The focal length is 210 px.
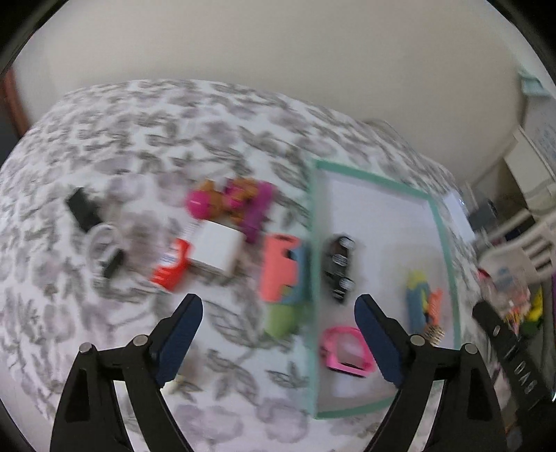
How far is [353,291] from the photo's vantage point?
0.223 metres

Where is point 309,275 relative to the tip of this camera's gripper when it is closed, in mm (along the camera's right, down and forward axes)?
(33, 2, 82)

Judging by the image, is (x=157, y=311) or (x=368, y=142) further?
(x=368, y=142)

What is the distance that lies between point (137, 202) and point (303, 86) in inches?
15.67

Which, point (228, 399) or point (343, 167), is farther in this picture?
point (343, 167)

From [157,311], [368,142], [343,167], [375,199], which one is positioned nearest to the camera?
[157,311]

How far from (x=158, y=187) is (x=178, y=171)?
0.033 meters

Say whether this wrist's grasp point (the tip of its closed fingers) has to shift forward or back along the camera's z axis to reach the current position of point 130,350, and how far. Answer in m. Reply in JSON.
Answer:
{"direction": "back", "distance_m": 0.073}

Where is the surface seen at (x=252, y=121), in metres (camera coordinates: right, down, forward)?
(-0.041, -0.195, 0.316)

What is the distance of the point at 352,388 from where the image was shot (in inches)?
6.96

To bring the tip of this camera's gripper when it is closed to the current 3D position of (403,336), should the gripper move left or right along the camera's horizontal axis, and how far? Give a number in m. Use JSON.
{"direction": "right", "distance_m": 0.052}

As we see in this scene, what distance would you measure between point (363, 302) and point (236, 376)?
14.5 cm

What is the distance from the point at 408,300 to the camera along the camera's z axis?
0.737 ft

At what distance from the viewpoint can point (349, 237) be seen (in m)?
0.213

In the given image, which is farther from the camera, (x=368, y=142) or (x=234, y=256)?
(x=368, y=142)

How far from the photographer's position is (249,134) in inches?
11.77

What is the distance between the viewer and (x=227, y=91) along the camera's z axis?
35.0 centimetres

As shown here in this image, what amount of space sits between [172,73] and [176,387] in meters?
0.607

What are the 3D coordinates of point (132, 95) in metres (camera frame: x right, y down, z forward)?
(-0.325, -0.323, 0.315)

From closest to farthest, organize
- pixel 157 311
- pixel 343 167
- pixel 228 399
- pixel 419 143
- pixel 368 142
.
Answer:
pixel 228 399 < pixel 157 311 < pixel 343 167 < pixel 368 142 < pixel 419 143

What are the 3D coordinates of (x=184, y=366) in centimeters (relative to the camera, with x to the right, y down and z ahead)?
(-8.7, 12.0, 16.1)

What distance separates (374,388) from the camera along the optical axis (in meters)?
0.179

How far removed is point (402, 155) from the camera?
37.6 centimetres

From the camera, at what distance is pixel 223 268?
187 mm

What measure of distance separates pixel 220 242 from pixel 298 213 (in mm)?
105

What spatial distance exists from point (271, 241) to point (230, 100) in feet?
1.002

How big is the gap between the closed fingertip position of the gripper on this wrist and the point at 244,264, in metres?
0.093
